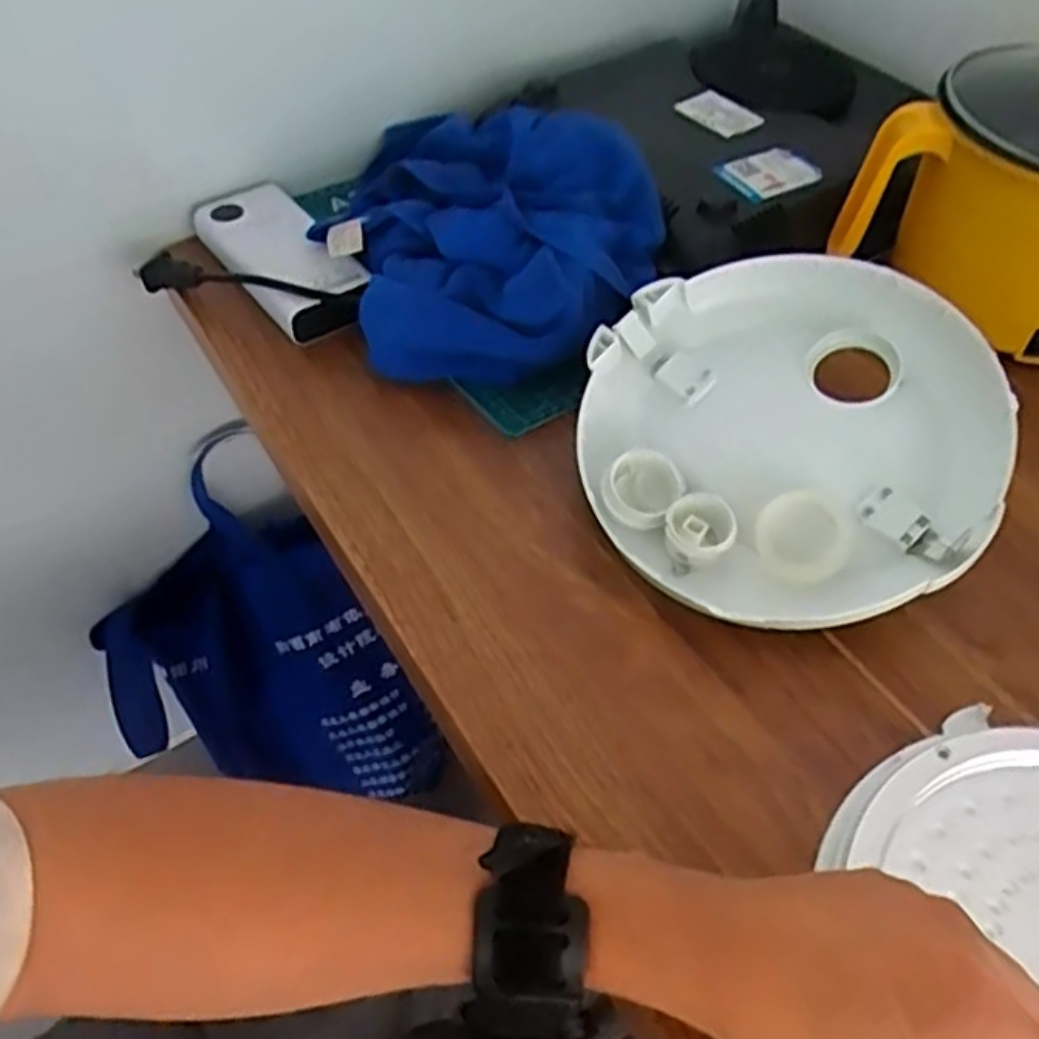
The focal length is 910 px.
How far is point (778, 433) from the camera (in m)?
0.452
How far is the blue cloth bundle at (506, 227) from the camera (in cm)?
60.0
